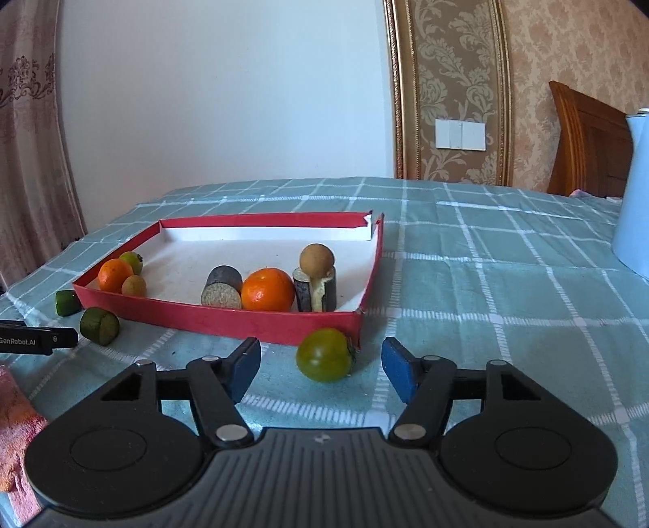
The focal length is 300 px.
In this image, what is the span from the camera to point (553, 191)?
0.85 metres

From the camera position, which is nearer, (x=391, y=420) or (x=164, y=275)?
(x=391, y=420)

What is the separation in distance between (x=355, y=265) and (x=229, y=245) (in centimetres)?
16.9

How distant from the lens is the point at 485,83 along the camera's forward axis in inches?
27.62

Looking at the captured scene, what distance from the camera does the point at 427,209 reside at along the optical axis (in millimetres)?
456

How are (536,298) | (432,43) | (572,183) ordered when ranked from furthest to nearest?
(572,183) → (432,43) → (536,298)

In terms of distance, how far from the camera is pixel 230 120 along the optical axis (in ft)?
2.76

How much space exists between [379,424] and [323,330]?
66mm

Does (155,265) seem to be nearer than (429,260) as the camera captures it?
No

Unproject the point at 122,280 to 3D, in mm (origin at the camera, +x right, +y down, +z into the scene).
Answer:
(-211, 10, 272)

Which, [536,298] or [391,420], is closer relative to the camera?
[391,420]

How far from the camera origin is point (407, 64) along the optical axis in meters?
0.68

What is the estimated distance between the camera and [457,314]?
23.3 centimetres

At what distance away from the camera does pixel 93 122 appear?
79.3 centimetres

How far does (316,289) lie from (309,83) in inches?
31.89

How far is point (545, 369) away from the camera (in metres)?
0.17

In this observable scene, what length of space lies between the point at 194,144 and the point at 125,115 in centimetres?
31.1

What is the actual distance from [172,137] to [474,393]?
41.97 inches

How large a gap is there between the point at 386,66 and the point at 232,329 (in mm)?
862

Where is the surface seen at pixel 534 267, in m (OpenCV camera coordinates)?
(0.240, -0.005, 0.282)

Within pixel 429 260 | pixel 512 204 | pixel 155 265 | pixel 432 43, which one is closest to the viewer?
pixel 429 260

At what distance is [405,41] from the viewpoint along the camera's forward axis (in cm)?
64.9

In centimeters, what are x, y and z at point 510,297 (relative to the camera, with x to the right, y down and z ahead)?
(17.5, 2.4, 24.2)
